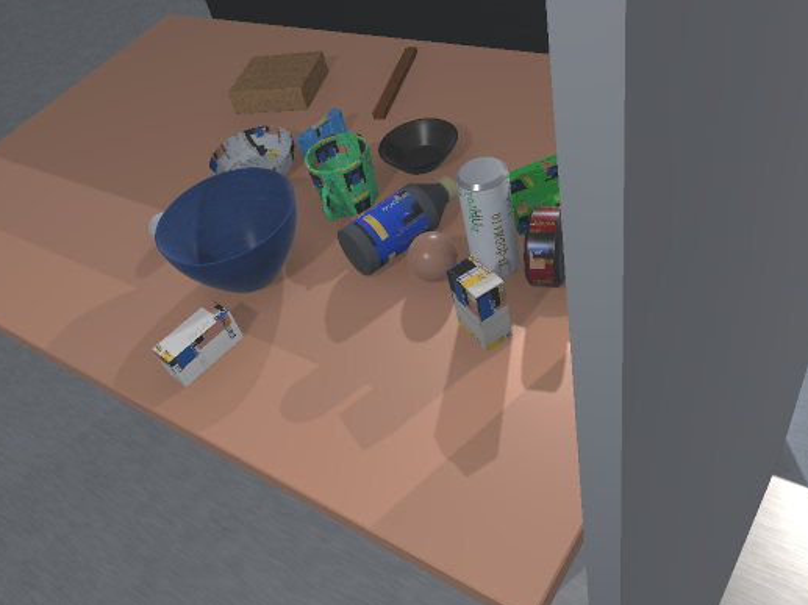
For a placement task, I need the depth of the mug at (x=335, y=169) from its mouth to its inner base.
~7.2 cm
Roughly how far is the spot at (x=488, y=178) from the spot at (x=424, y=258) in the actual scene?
~12.0 cm
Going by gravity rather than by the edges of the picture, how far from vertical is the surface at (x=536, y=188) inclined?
~90°
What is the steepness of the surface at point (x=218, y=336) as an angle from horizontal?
~90°
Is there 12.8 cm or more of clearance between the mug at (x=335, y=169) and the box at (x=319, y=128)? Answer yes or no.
no
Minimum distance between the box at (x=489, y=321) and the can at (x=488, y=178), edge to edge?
~4.1 cm
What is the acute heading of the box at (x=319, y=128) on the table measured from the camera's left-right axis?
~49°
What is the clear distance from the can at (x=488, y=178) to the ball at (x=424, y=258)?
~1.4 cm
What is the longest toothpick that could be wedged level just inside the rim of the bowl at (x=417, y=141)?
~10.1 cm
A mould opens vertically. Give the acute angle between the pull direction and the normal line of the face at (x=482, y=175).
~1°
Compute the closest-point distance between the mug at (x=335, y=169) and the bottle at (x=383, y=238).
~4.4 cm
